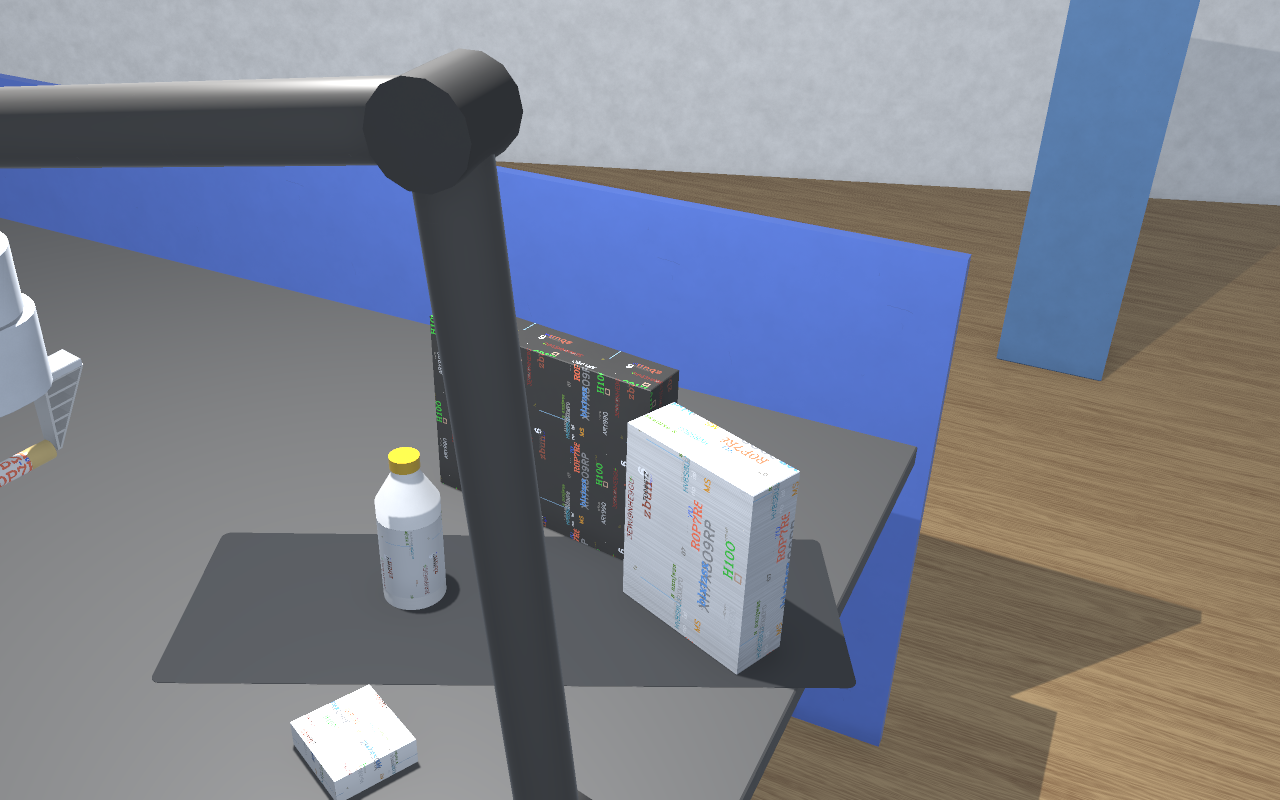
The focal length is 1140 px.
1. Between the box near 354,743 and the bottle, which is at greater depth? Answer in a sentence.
Between the bottle and the box near 354,743, the one that lies farther from the camera is the bottle.
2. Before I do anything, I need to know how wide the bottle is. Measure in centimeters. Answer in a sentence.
Side to side, the width of the bottle is about 6.2 cm.
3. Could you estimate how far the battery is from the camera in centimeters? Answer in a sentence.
The battery has a depth from the camera of 76.2 cm.
